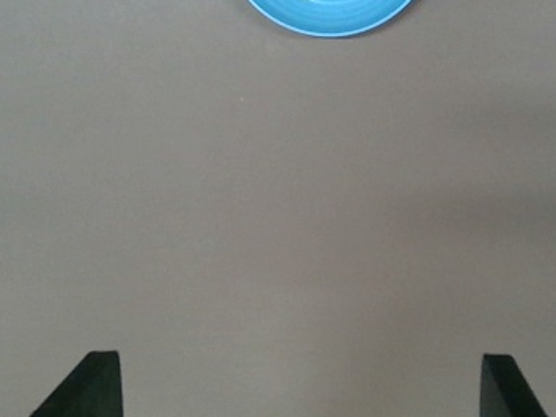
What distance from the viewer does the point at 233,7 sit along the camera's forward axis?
1.881 feet

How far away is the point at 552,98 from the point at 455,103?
3.64 inches

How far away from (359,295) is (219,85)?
0.843 ft

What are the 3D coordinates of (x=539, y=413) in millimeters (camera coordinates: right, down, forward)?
(52, 41, 120)

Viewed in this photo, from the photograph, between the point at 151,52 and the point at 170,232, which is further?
the point at 170,232

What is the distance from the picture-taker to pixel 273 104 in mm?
595

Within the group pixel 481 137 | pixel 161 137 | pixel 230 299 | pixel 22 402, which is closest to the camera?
pixel 481 137

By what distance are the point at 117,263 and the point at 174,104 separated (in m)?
0.18

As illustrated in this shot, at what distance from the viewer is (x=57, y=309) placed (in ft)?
2.26

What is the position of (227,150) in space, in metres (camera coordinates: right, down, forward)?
(-0.049, -0.059, 0.614)

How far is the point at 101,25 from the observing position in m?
0.60

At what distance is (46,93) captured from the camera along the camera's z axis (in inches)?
24.50

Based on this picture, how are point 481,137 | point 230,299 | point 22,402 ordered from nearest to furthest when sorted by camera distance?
point 481,137 → point 230,299 → point 22,402

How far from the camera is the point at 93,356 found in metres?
0.15

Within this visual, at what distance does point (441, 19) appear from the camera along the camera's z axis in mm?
551

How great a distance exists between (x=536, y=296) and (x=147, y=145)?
0.43 meters

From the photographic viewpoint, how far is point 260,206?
626 mm

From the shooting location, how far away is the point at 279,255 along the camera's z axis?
25.15 inches

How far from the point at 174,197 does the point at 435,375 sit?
33.3 cm

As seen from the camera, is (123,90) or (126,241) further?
(126,241)

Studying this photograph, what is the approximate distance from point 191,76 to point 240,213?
0.14m

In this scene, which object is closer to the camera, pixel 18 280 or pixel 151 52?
pixel 151 52

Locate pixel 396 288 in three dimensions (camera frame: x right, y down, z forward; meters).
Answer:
(0.123, 0.082, 0.632)
